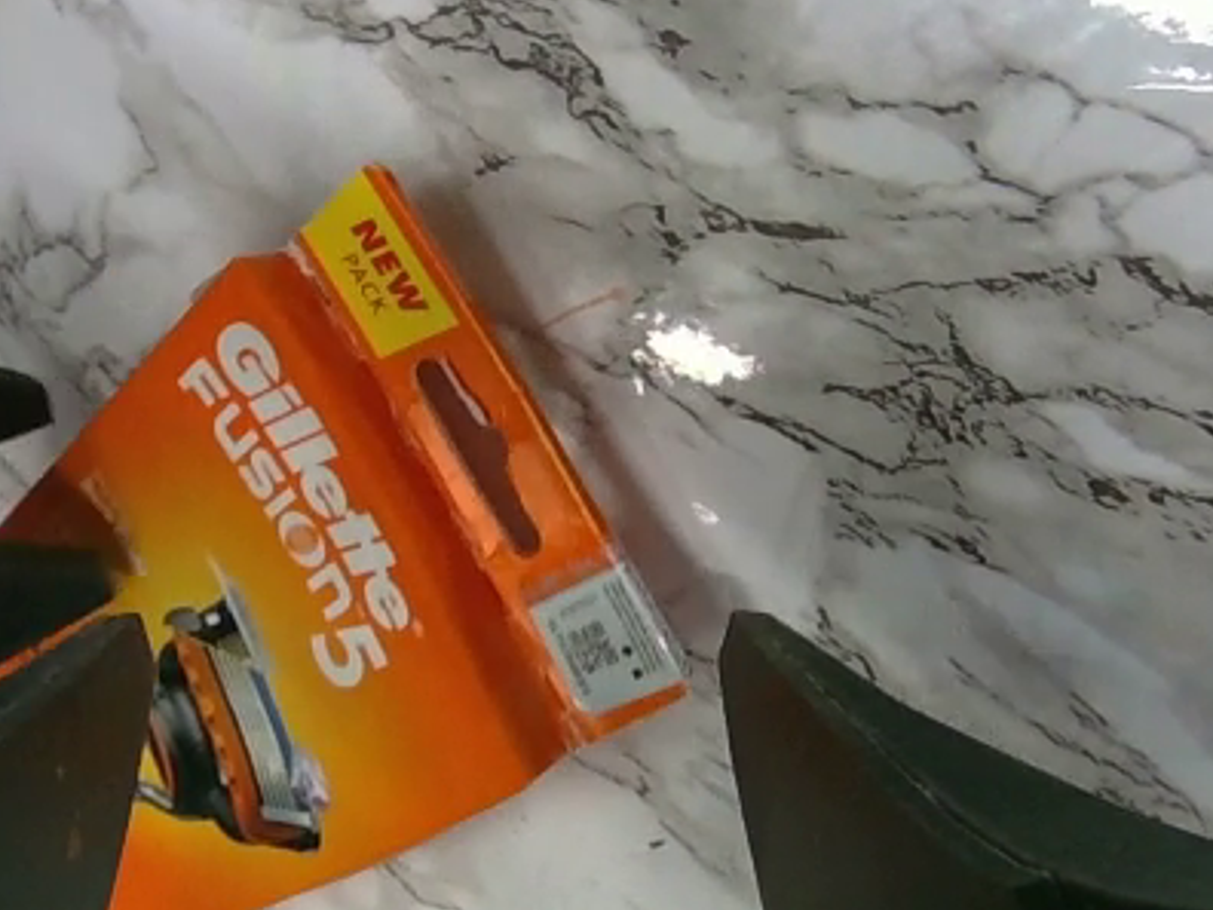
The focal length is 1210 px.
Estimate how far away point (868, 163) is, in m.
0.16
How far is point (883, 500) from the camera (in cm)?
17.1
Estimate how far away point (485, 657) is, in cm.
19.2
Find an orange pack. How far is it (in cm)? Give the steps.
Pixel: (381, 583)
Edge pixels: (135, 376), (409, 844)
Size in pixels = sqrt((409 - 135)**2 + (844 - 376)**2) = 542 px
Real size ~ 9.8 cm
Distance = focal length * real size / size in pixels = 1210 * 9.8 / 542 = 21.9 cm
